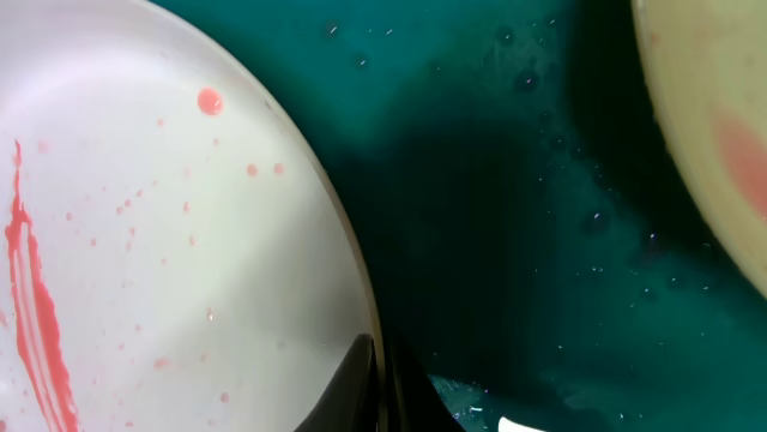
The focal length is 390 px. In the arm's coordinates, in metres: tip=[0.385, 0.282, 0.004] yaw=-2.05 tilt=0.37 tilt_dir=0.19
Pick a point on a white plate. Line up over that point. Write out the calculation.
White plate: at (204, 275)
Spot straight below the gripper: (383, 349)
Error right in the picture ≈ -0.050 m
Error up in the picture ≈ 0.016 m
Picture right, in the arm's axes = (cos(yaw), sin(yaw)) = (cos(-2.05), sin(-2.05)) = (-0.461, -0.887)
Picture up, in the arm's axes = (-sin(yaw), cos(yaw)) = (0.887, -0.461)
Move = error right × picture right + error up × picture up = -0.050 × (-0.461, -0.887) + 0.016 × (0.887, -0.461) = (0.037, 0.037) m
New position = tip + move = (0.385, 0.282) + (0.037, 0.037) = (0.422, 0.319) m
Length of the move = √(0.037² + 0.037²) = 0.052 m
Lined up before moving (within 0.02 m)? 0.052 ≥ 0.02, so no
